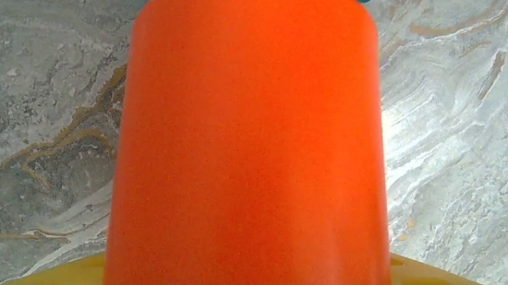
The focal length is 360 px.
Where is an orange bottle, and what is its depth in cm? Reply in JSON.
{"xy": [248, 138], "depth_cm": 5.3}
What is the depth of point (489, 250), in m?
0.178
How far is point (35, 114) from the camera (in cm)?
12.1
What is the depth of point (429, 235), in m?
0.167
